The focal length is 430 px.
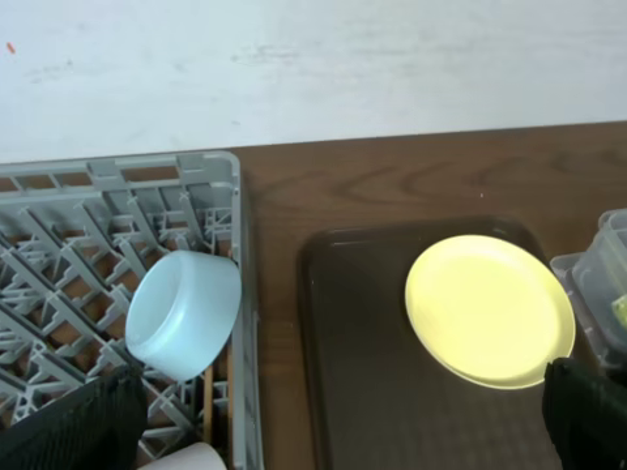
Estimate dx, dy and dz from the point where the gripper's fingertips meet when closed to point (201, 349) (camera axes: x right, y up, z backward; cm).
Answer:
(-9.2, -5.7, -24.5)

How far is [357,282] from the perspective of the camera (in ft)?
1.59

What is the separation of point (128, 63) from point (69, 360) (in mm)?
331

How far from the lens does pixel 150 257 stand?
1.665 feet

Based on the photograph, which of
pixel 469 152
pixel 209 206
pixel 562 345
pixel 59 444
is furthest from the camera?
pixel 469 152

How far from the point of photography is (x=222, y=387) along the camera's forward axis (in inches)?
15.96

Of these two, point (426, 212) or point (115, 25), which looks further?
point (426, 212)

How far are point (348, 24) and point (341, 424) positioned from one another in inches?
17.00

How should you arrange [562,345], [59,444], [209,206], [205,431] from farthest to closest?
1. [209,206]
2. [562,345]
3. [205,431]
4. [59,444]

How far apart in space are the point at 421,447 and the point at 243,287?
0.22m

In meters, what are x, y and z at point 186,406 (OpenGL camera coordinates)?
(-0.117, -0.158, -0.396)

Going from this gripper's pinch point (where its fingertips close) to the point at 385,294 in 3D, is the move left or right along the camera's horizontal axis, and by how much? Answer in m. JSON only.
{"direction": "right", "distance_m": 0.078}

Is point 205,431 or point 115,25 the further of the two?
point 115,25

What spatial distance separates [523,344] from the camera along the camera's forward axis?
0.44m

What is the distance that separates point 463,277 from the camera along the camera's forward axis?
1.583 feet

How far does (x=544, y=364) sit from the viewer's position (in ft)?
1.38

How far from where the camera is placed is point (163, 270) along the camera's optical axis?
0.38m

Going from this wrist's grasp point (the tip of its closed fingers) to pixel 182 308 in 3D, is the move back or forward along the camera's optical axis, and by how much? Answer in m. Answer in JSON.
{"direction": "forward", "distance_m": 0.242}

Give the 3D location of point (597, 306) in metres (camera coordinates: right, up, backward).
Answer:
(0.310, -0.078, -0.443)

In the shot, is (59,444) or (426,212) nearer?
(59,444)

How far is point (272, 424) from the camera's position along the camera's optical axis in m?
0.40

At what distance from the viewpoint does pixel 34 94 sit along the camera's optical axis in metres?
0.52

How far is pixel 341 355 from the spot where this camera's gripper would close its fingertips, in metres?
0.35

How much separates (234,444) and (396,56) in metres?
0.46

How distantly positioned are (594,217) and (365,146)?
12.82 inches

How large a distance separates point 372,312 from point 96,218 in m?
0.35

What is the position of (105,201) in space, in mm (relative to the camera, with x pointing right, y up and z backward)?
(-239, 38, -500)
